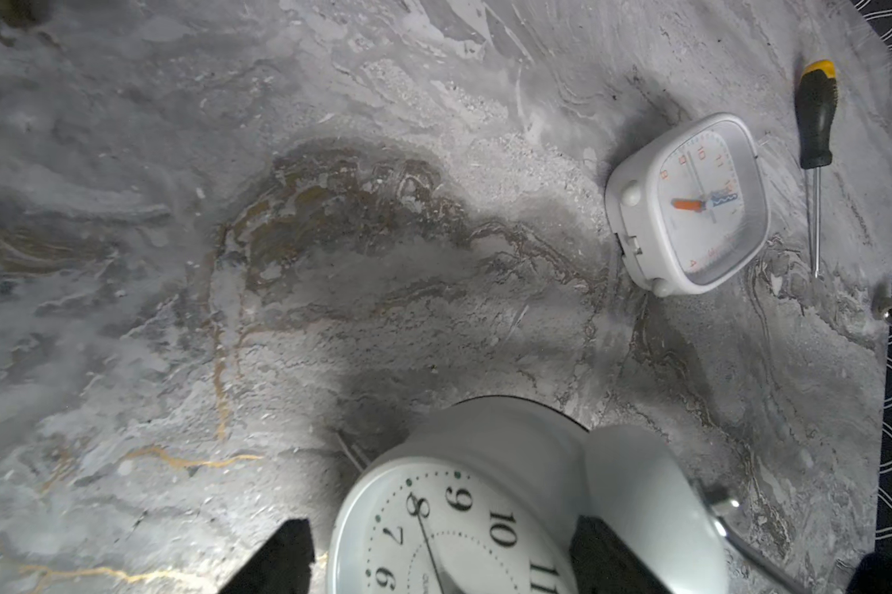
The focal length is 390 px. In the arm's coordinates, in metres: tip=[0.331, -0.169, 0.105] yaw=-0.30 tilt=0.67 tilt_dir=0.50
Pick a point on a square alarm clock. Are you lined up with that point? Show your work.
Square alarm clock: at (695, 203)
Spot straight below the gripper: (412, 511)
Offset right in the image ≈ 0.206 m
Offset up in the image ≈ 0.121 m
Image right, in the arm's axes = (cos(yaw), sin(yaw)) = (cos(-0.30), sin(-0.30)) = (0.955, -0.296)
Image up, in the arm's axes = (-sin(yaw), cos(yaw)) = (0.296, 0.955)
Move = offset right × image right + offset up × image up = 0.206 × (0.955, -0.296) + 0.121 × (0.296, 0.955) = (0.233, 0.055) m
New position = tip + move = (0.331, -0.169) + (0.233, 0.055) = (0.564, -0.114) m
Distance to move = √(0.233² + 0.055²) = 0.239 m
Lined up (within 0.02 m)? 0.239 ≥ 0.02, so no
